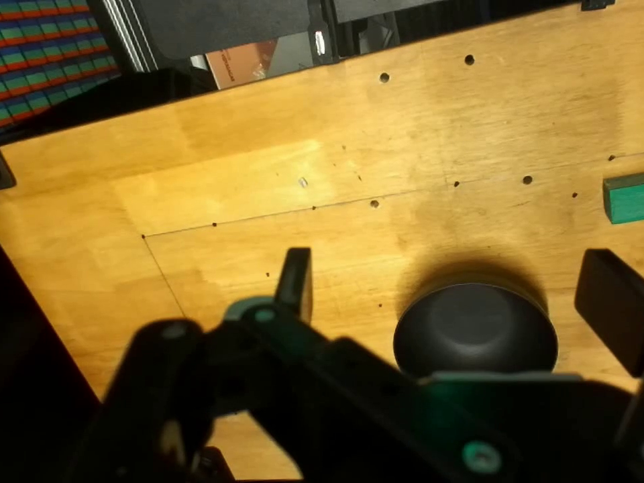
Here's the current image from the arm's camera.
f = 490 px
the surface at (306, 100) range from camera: 518 mm
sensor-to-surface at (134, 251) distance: 666 mm
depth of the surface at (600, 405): 85 mm
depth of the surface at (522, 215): 503 mm
